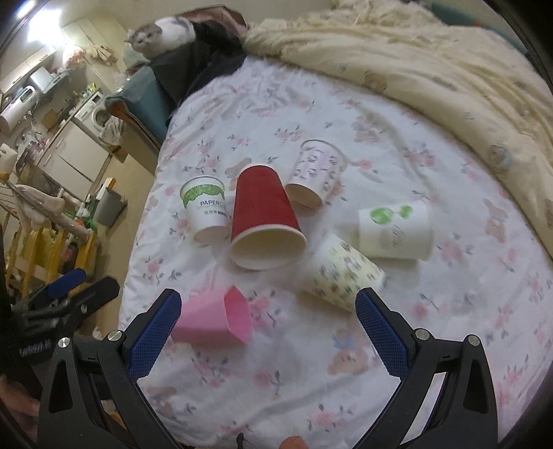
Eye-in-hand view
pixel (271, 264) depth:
26.3 cm
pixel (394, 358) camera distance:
6.3 cm
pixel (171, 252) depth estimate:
32.4 cm
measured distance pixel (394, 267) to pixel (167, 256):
33.1 cm
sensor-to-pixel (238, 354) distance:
22.6 cm
